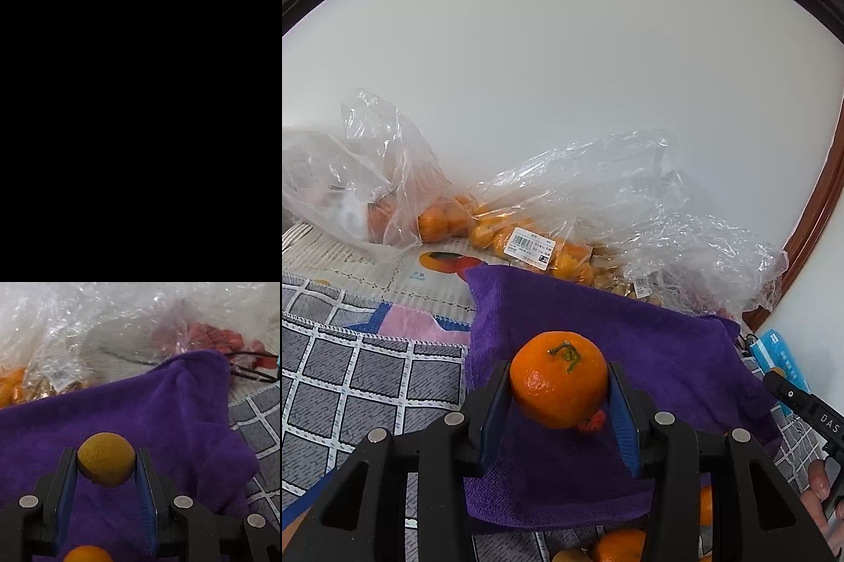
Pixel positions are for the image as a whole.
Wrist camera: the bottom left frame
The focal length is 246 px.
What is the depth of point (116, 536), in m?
0.157
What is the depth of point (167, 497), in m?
0.079
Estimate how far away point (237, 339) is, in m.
0.279
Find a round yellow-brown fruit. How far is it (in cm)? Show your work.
Location: (106, 461)
Opposite edges: (78, 459), (135, 459)
Span in the image = 135 - 78 = 57 px
Real span: about 2.6 cm
Distance = focal length * real span / span in the image = 246 * 2.6 / 57 = 11.2 cm
